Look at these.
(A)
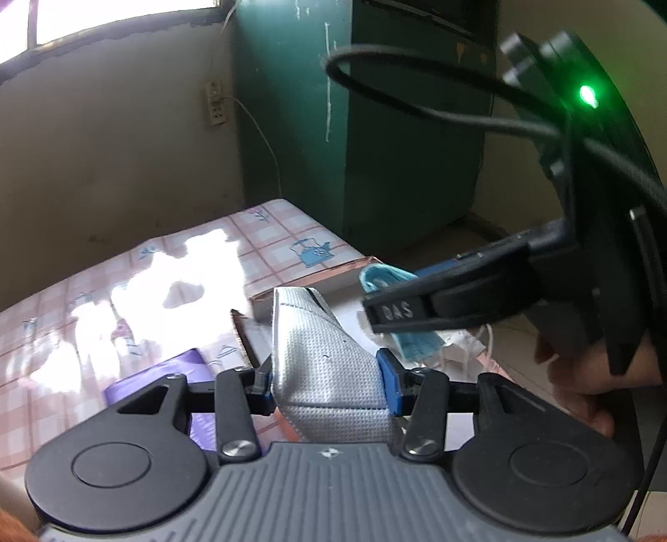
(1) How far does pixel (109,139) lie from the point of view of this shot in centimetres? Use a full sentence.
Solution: The distance between the lens and pixel (109,139) is 69.7 cm.
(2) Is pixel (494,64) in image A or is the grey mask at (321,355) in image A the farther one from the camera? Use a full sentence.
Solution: Measured from the camera, the farther of pixel (494,64) in image A and the grey mask at (321,355) in image A is pixel (494,64) in image A.
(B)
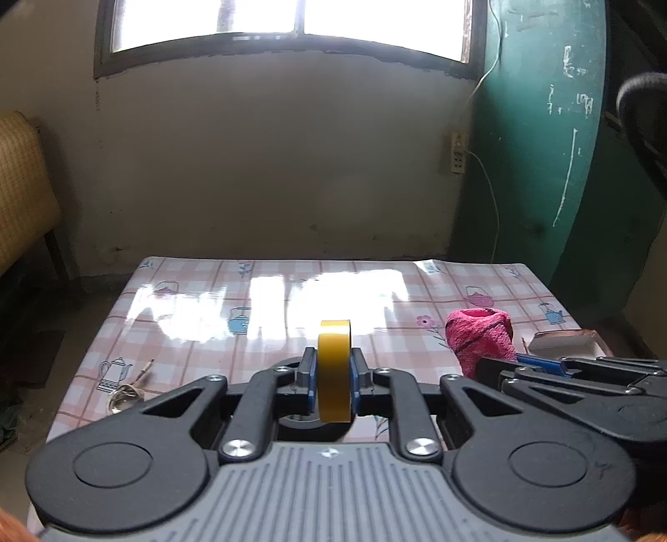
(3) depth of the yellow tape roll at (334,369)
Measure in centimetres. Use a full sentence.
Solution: The yellow tape roll at (334,369) appears at a camera distance of 13.6 cm.
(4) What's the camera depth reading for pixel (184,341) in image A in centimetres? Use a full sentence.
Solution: Looking through the camera, pixel (184,341) in image A is about 32.4 cm away.
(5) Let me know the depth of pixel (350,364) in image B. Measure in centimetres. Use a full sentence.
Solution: Relative to the camera, pixel (350,364) in image B sits at a depth of 13.5 cm.
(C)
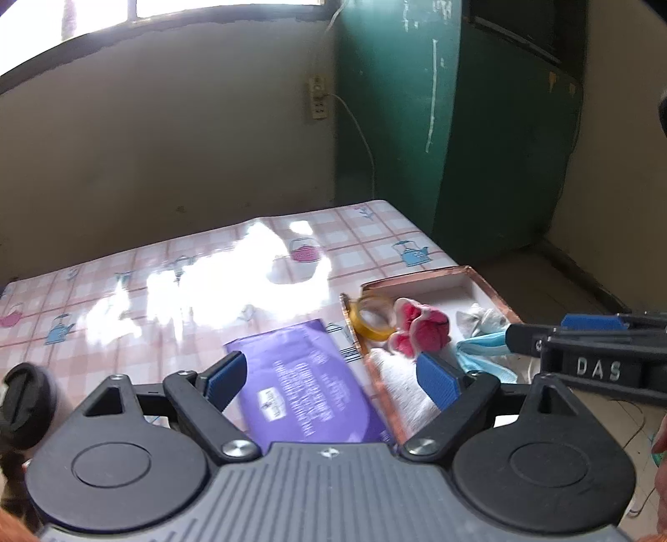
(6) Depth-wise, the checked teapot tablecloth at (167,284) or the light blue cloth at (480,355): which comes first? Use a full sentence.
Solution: The checked teapot tablecloth at (167,284) and the light blue cloth at (480,355) differ in depth, and the closer of them is the light blue cloth.
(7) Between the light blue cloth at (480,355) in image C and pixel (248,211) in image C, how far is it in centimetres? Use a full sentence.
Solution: distance from pixel (248,211) in image C to the light blue cloth at (480,355) in image C is roughly 102.3 cm
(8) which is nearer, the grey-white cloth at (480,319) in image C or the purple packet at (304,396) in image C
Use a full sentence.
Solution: When the grey-white cloth at (480,319) in image C and the purple packet at (304,396) in image C are compared by distance to the camera, the closer is the purple packet.
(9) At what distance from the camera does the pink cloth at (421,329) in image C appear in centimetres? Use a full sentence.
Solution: The range from the camera to the pink cloth at (421,329) in image C is 30.6 cm.
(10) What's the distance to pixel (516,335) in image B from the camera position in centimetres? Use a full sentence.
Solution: The camera sees pixel (516,335) in image B at a depth of 46.5 cm.
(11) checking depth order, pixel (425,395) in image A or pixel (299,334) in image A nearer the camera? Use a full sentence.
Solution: For pixel (425,395) in image A versus pixel (299,334) in image A, closer to the camera is pixel (425,395) in image A.
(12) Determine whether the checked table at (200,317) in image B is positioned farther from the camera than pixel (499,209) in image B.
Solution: no
